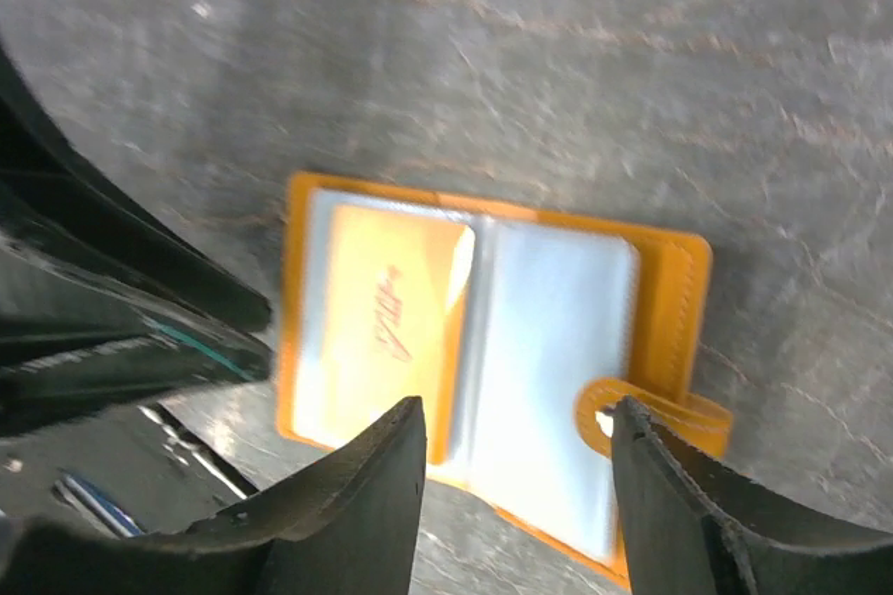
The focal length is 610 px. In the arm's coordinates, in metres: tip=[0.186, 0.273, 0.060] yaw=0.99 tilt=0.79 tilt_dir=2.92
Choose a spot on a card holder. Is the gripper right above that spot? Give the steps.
Card holder: pixel (665, 289)
Going straight down, the gripper lands at: (566, 371)
Error right in the image ≈ 0.028 m
Error up in the image ≈ 0.026 m
Image right, in the arm's axes = (cos(yaw), sin(yaw)) = (cos(0.99), sin(0.99)) = (0.549, 0.836)
Image up, in the arm's axes = (-sin(yaw), cos(yaw)) = (-0.836, 0.549)
Move = error right * image right + error up * image up = 0.028 * (0.549, 0.836) + 0.026 * (-0.836, 0.549) = (-0.006, 0.038) m
Target = tip + move = (0.186, 0.273) + (-0.006, 0.038) = (0.180, 0.311) m
Distance to move = sqrt((-0.006)^2 + 0.038^2) = 0.038 m
Lined up (within 0.02 m)? 0.038 >= 0.02, so no
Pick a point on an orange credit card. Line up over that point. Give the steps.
Orange credit card: pixel (401, 253)
Going straight down, the gripper lands at: (566, 371)
Error right in the image ≈ -0.060 m
Error up in the image ≈ 0.036 m
Image right, in the arm's axes = (cos(yaw), sin(yaw)) = (cos(0.99), sin(0.99)) = (0.549, 0.836)
Image up, in the arm's axes = (-sin(yaw), cos(yaw)) = (-0.836, 0.549)
Move = error right * image right + error up * image up = -0.060 * (0.549, 0.836) + 0.036 * (-0.836, 0.549) = (-0.063, -0.030) m
Target = tip + move = (0.186, 0.273) + (-0.063, -0.030) = (0.123, 0.243) m
Distance to move = sqrt((-0.063)^2 + (-0.030)^2) = 0.070 m
Lined up already (within 0.02 m)? 0.070 >= 0.02, so no
